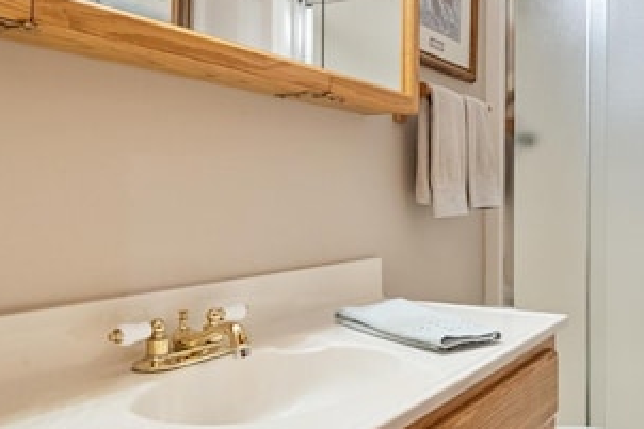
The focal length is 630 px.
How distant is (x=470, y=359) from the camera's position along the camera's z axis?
3.12 feet

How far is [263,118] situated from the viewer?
1.24 m

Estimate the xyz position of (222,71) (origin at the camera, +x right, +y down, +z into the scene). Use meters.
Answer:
(-0.15, -0.23, 1.05)

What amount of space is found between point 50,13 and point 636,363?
1912 mm

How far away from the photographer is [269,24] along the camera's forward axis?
3.82ft

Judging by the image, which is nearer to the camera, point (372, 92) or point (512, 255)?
point (372, 92)

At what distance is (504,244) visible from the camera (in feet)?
6.82

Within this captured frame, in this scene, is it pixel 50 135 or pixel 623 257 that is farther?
pixel 623 257

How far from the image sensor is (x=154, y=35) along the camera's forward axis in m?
0.94

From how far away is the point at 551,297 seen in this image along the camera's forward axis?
6.79 ft

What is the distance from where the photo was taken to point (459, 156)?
1624 millimetres

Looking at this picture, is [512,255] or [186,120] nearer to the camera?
[186,120]

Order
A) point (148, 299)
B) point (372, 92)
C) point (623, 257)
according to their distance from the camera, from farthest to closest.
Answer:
1. point (623, 257)
2. point (372, 92)
3. point (148, 299)

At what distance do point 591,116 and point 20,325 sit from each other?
1749mm

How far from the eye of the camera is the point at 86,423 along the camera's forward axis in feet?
2.52

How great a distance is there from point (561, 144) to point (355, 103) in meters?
1.05

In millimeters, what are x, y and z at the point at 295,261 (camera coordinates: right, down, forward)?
(-43, 93, 1311)

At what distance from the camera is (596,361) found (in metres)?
2.01

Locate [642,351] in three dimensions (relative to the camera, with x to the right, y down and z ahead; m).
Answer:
(1.06, 0.46, 1.95)

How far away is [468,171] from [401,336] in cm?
71

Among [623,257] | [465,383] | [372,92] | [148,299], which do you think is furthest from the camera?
[623,257]

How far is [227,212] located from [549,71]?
139cm

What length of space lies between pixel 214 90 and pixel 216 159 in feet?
0.38
